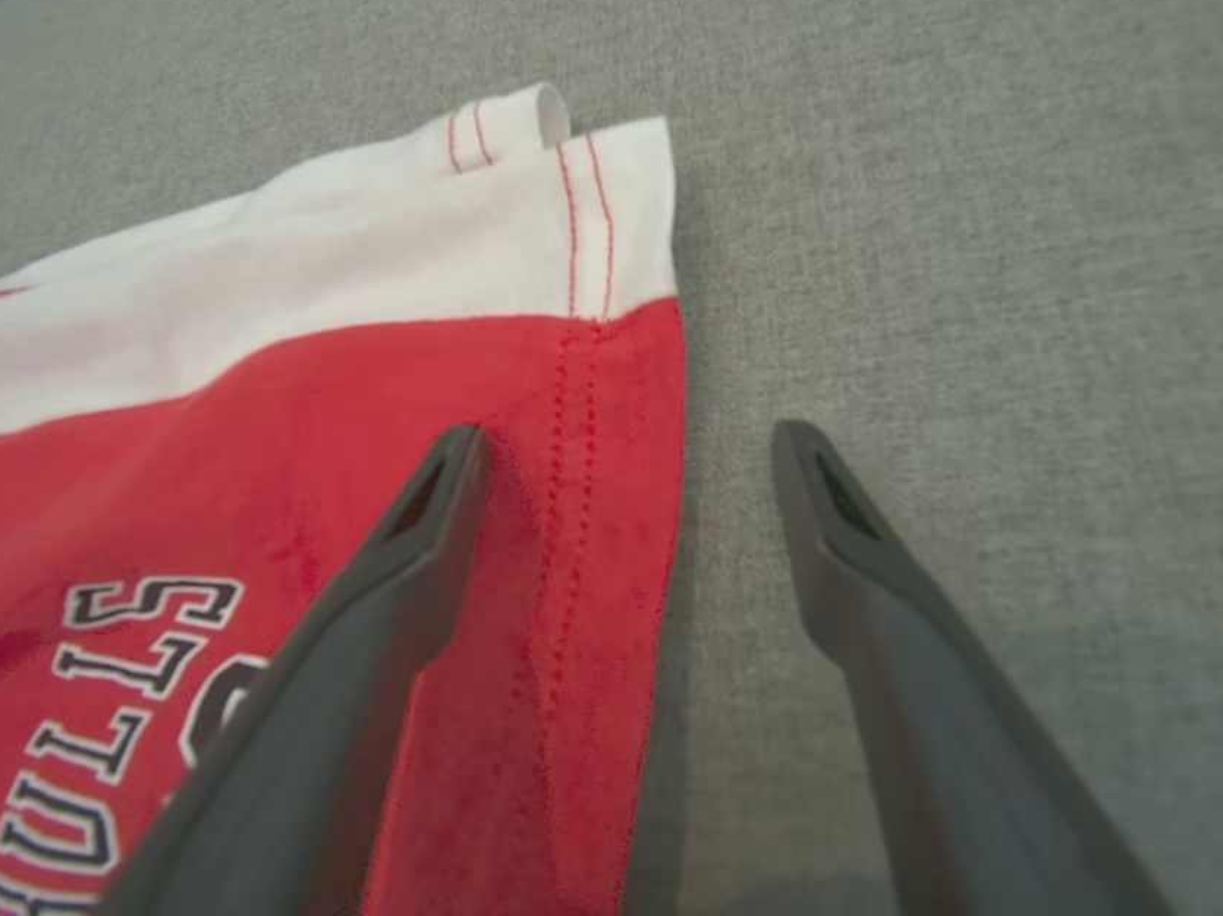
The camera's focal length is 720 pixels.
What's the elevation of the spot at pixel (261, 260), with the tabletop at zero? around 2 centimeters
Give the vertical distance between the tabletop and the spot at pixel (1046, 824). around 3 centimeters
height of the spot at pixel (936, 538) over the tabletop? around 0 centimeters
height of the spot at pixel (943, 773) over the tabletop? around 3 centimeters
